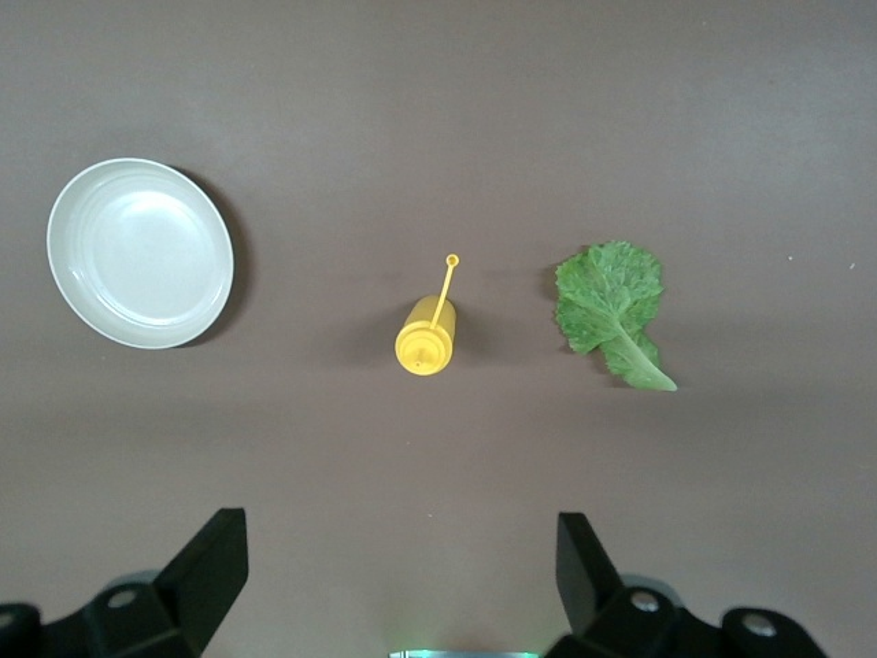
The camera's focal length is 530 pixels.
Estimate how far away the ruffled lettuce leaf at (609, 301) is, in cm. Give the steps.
True span: about 14.2 cm
Endpoints: (602, 244), (619, 377)
Apparent span = sqrt((619 - 602)^2 + (377 - 244)^2) = 134 px
Depth = focal length * true span / apparent span = 530 * 14.2 / 134 = 56.2 cm
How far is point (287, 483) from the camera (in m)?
0.63
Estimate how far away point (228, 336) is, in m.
0.59
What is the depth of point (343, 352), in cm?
59.1
